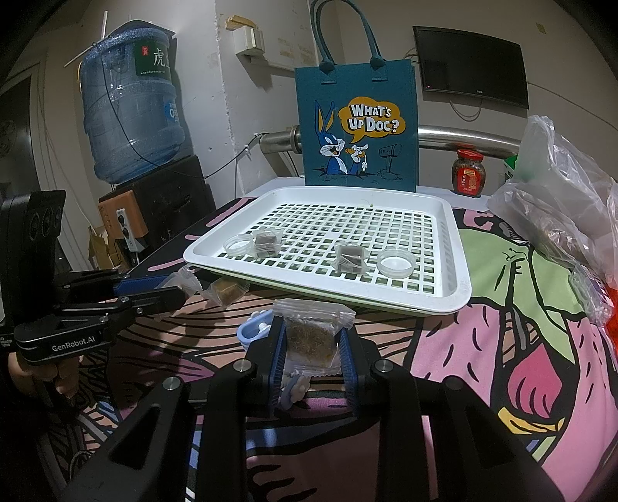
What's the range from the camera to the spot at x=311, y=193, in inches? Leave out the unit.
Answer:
16.5
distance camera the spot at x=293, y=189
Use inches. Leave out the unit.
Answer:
17.0
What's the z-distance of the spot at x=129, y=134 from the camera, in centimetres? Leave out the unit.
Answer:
33.5
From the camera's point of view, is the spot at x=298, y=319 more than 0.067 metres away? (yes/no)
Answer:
Yes
